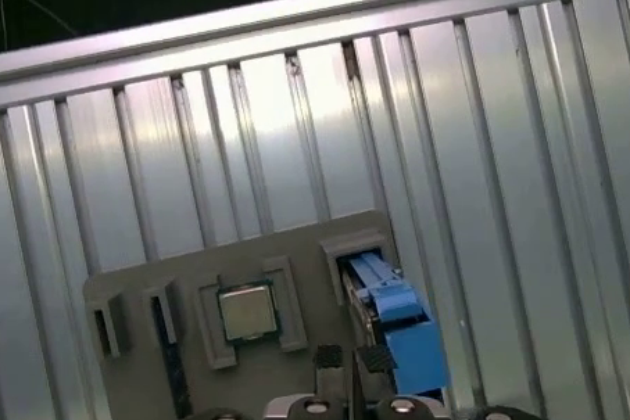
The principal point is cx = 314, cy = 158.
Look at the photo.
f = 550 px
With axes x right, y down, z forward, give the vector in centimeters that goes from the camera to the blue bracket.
(3.3, 6.8, 21.7)
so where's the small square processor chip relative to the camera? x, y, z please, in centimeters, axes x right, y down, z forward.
(-4.4, 9.8, 35.2)
